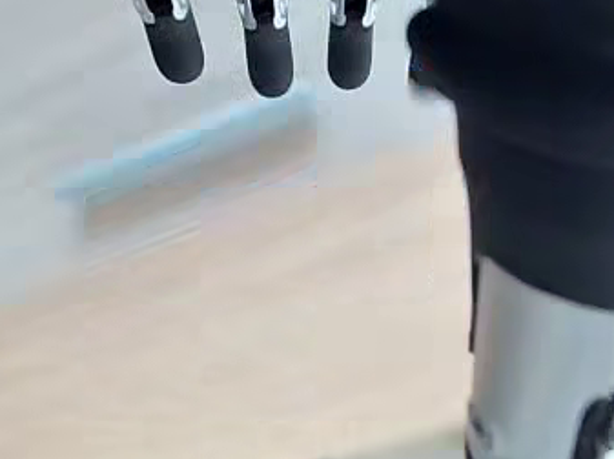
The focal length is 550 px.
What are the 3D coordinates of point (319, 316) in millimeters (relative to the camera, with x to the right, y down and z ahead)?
(16, 100, 659)

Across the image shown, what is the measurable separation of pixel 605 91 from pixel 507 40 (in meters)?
0.01

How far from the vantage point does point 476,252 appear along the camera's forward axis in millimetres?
67

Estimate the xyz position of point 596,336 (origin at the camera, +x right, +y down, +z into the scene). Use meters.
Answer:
(0.030, 0.011, 0.057)

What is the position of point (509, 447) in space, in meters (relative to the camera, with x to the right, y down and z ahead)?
(0.026, 0.028, 0.074)

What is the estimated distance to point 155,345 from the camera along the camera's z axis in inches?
26.51

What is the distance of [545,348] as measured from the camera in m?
0.06

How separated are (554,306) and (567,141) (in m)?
0.02

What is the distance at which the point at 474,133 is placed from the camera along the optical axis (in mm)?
57

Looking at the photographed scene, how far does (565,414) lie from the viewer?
65 millimetres

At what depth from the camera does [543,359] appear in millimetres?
62

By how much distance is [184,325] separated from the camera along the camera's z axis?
65.6 cm

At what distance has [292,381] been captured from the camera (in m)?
0.73

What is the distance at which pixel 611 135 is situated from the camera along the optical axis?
0.146 feet

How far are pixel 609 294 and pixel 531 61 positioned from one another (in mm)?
24
